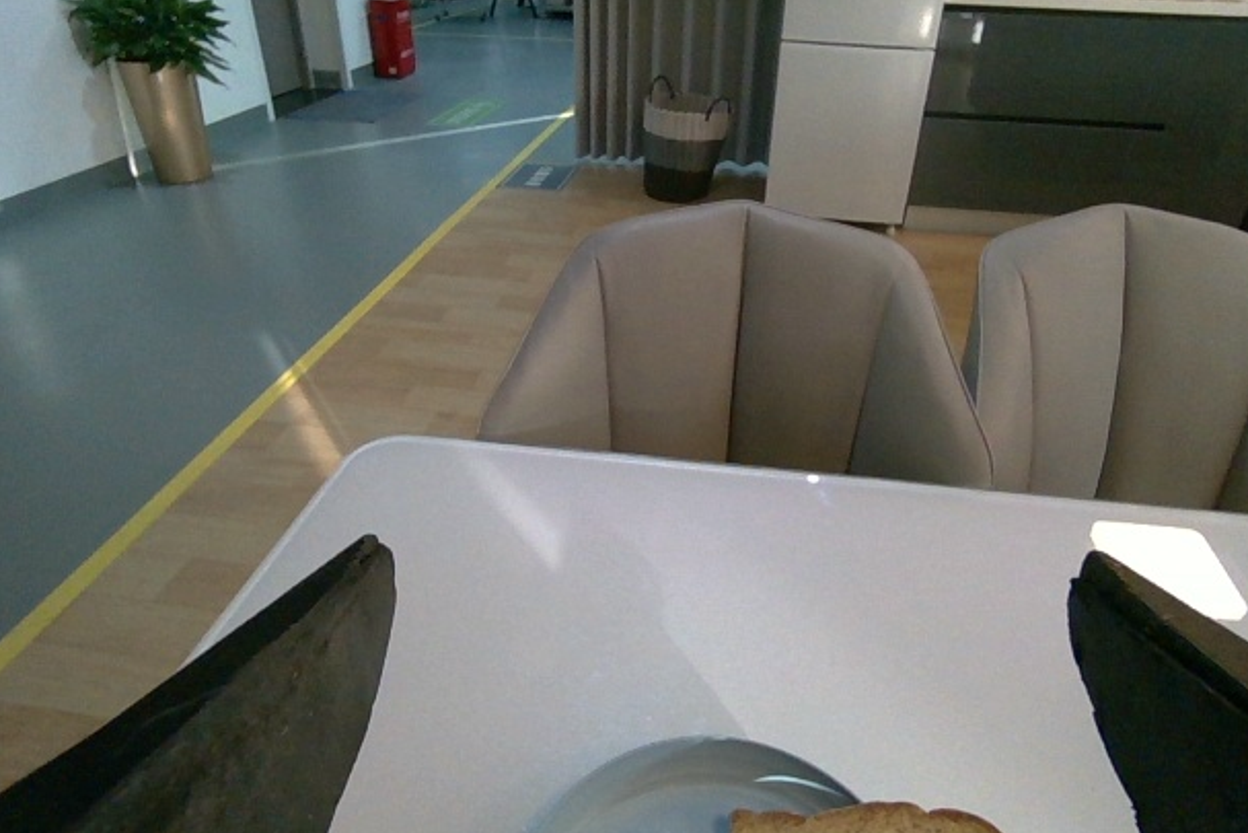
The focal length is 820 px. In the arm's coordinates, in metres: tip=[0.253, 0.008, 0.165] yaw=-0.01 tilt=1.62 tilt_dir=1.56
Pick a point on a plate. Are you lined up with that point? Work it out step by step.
Plate: pixel (613, 819)
Where the gripper would land, going straight down: below the image
Gap right in the image ≈ -0.020 m
Gap up in the image ≈ 0.197 m
Image right, in the arm's axes = (cos(yaw), sin(yaw)) = (cos(-0.01), sin(-0.01)) = (1.000, -0.010)
Image up, in the arm's axes = (-sin(yaw), cos(yaw)) = (0.010, 1.000)
Move = gap right × image right + gap up × image up = -0.020 × (1.000, -0.010) + 0.197 × (0.010, 1.000) = (-0.018, 0.197) m
Target = tip + move = (0.253, 0.008) + (-0.018, 0.197) = (0.235, 0.205) m
Distance to move = √((-0.018)² + 0.197²) = 0.198 m
Lined up (within 0.02 m)? 0.198 ≥ 0.02, so no
